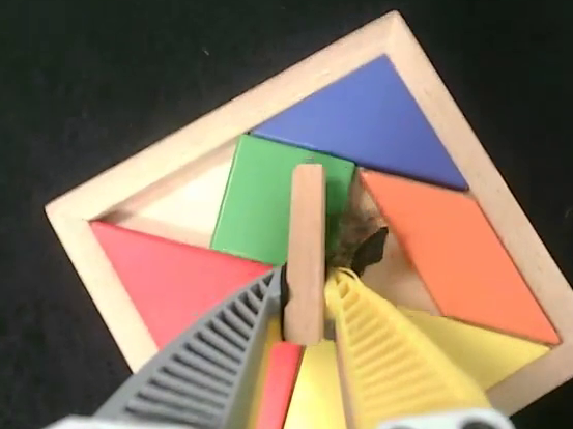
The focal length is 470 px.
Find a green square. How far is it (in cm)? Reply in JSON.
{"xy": [263, 201], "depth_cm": 13.8}
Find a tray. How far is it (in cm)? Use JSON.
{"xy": [486, 175], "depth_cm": 14.2}
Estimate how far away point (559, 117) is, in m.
0.15
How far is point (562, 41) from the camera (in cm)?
14.9
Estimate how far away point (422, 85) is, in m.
0.14
